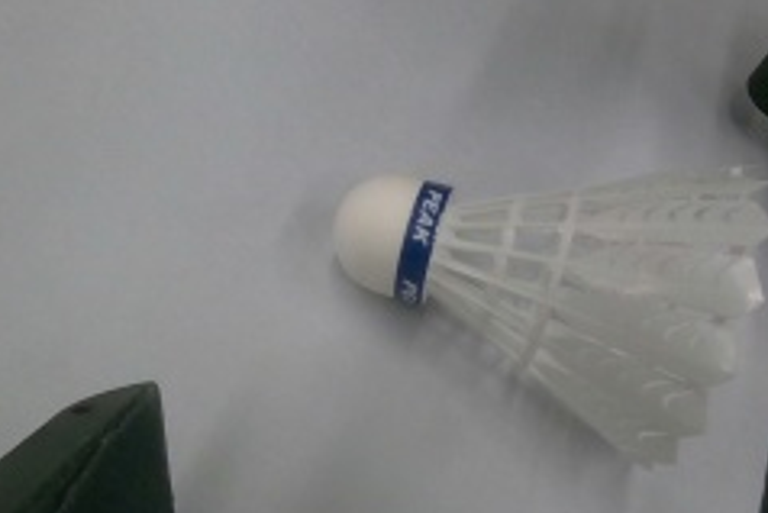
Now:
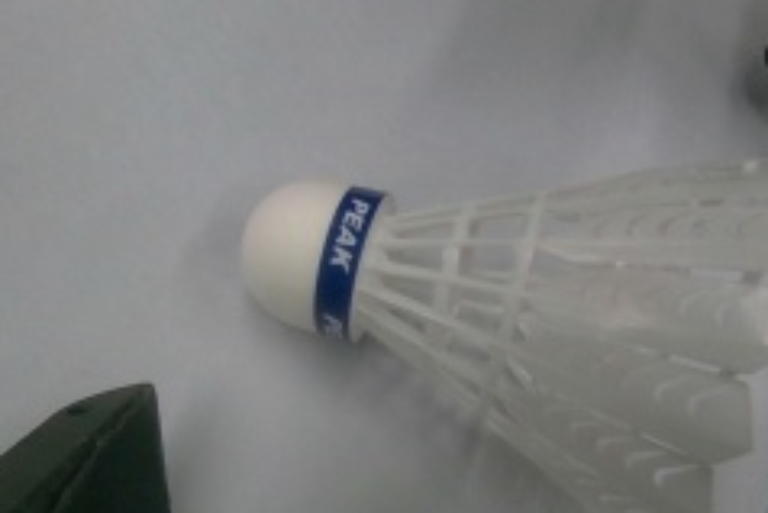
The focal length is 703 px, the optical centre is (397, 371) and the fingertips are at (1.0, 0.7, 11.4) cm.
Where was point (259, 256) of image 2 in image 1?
[351, 232]
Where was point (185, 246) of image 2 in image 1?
[280, 227]
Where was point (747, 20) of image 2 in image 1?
[732, 55]
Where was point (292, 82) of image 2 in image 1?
[359, 94]
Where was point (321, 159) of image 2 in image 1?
[384, 159]
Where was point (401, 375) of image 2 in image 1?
[454, 335]
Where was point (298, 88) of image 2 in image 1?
[364, 100]
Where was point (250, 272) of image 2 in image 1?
[342, 245]
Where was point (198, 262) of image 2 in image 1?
[291, 239]
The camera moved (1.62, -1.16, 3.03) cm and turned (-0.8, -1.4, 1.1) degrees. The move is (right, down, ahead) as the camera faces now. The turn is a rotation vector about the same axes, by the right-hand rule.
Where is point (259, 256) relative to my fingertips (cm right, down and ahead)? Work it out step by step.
Same point in image 1: (351, 232)
Lens distortion: small
Without the rotation = (351, 232) rotated by (0.8, 1.4, -1.1) degrees = (365, 223)
Disparity in x = 365 - 259 = 106 px
Pixels from centre = 365 - 397 = -32 px
Depth = (focal length * move right - pixels from centre * move ahead) / disparity = (703 * 1.62 - (-32) * 3.03) / 106 = (1138.86 - (-96.96)) / 106 = 1235.82 / 106 = 11.7 cm
Right of the camera = (x - centre x) * depth / focal length = (259 - 397) * 11.7 / 703 = -2.3 cm
Down from the camera = (y - centre y) * depth / focal length = (256 - 371) * 11.7 / 703 = -1.9 cm
From the fingertips = (right, down, depth) - fingertips = (-2.3, -1.9, 11.7) - (1.0, 0.7, 11.4) = (-3.3, -2.6, 0.3) cm
Would the fingertips close on that exact spot? no
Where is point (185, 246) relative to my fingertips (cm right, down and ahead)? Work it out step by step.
Same point in image 1: (280, 227)
Lens distortion: small
Without the rotation = (280, 227) rotated by (0.8, 1.4, -1.1) degrees = (294, 219)
Disparity in x = 294 - 185 = 109 px
Pixels from centre = 294 - 397 = -103 px
Depth = (focal length * move right - pixels from centre * move ahead) / disparity = (703 * 1.62 - (-103) * 3.03) / 109 = (1138.86 - (-312.09)) / 109 = 1450.95 / 109 = 13.3 cm
Right of the camera = (x - centre x) * depth / focal length = (185 - 397) * 13.3 / 703 = -4.0 cm
Down from the camera = (y - centre y) * depth / focal length = (246 - 371) * 13.3 / 703 = -2.4 cm
From the fingertips = (right, down, depth) - fingertips = (-4.0, -2.4, 13.3) - (1.0, 0.7, 11.4) = (-5.0, -3.1, 1.9) cm
Would the fingertips close on that exact spot? no
